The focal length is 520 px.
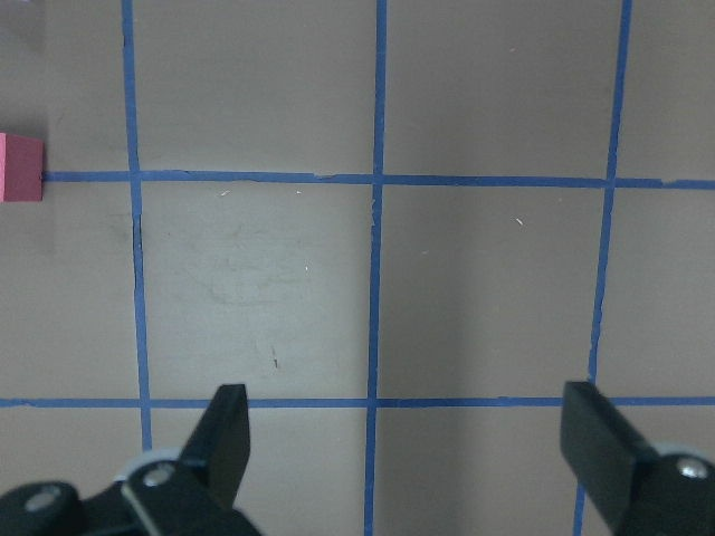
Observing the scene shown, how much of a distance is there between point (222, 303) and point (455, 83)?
323mm

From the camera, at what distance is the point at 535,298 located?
0.556m

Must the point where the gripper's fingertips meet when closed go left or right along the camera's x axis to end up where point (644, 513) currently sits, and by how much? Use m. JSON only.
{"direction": "right", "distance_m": 0.032}

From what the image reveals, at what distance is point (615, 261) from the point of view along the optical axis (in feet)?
1.815

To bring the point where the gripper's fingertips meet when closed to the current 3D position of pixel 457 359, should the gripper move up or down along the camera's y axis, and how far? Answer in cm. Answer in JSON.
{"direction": "down", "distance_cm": 6.2}

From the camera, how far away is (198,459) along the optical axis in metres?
0.109

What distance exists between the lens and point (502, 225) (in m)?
0.541

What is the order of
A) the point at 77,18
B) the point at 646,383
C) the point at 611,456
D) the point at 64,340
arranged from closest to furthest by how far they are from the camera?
the point at 611,456 < the point at 77,18 < the point at 64,340 < the point at 646,383

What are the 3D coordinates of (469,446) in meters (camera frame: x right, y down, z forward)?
(0.115, 0.200, 0.581)

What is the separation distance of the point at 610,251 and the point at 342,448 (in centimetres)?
35.7

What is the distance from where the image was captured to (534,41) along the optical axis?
0.511 meters

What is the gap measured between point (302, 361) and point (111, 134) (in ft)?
0.971

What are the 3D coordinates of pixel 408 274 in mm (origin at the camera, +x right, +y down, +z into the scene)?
(43, 8, 545)

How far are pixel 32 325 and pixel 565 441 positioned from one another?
56.0cm

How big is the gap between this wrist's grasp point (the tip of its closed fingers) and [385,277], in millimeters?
386

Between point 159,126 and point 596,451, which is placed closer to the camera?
point 596,451

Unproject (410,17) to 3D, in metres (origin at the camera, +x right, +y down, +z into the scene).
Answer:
(0.042, -0.240, 0.502)

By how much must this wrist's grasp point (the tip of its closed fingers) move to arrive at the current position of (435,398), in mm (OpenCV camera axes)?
(63, 105, 410)

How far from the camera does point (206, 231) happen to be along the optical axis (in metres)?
0.528

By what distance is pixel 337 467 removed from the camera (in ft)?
1.896

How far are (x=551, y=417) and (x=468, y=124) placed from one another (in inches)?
13.06

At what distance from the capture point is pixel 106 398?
55.3 centimetres

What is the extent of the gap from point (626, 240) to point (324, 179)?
32.2cm

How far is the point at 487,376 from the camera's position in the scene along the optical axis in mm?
568

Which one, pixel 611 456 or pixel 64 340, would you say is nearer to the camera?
pixel 611 456

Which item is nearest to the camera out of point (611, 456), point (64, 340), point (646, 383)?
point (611, 456)

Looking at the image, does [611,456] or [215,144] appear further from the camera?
[215,144]
